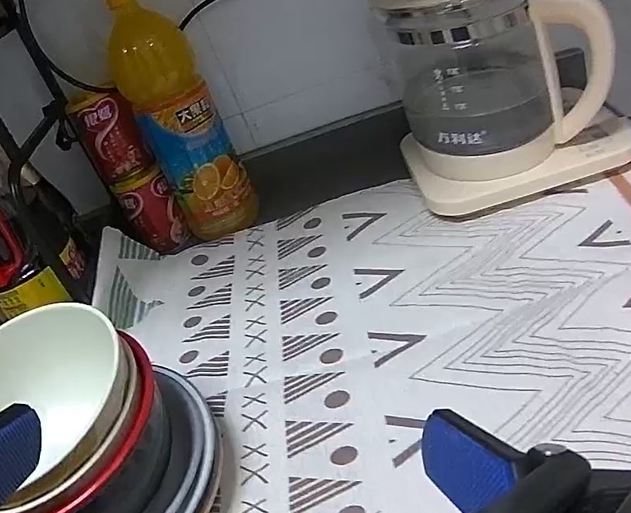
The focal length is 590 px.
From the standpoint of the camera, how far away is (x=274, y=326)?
47.9cm

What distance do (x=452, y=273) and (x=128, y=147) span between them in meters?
0.340

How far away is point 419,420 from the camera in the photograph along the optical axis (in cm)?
36.6

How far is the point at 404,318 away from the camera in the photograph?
0.442 m

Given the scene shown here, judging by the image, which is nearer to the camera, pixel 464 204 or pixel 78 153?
pixel 464 204

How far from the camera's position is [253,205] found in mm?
615

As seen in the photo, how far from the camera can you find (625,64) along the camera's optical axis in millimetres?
647

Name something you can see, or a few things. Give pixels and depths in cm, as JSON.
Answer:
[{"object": "cloth", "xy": [492, 302], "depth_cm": 42.6}]

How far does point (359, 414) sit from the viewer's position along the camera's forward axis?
0.382m

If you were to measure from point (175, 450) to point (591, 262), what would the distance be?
1.071 feet

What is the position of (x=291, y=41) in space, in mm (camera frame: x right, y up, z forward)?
(-21, 226, 598)

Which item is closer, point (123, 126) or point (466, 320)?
point (466, 320)

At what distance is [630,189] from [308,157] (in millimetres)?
337

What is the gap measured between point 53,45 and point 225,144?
0.704ft

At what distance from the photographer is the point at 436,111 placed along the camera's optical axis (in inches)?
18.95

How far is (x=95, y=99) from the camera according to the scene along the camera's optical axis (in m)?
0.545

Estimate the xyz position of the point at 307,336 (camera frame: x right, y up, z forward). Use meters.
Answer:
(-0.006, -0.062, 0.459)

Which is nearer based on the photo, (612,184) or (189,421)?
(189,421)
